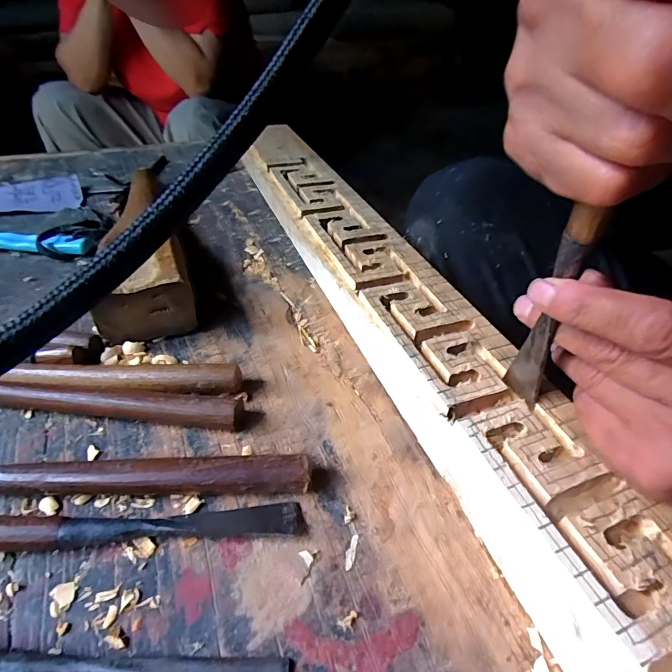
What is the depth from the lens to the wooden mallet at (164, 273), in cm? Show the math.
Opposite edges: (135, 171), (162, 338)
Real span across the view: about 14.4 cm
Span in pixels = sqrt((162 - 135)^2 + (338 - 171)^2) = 169 px
Focal length: about 410 px
Depth = focal length * real span / span in pixels = 410 * 14.4 / 169 = 34.9 cm
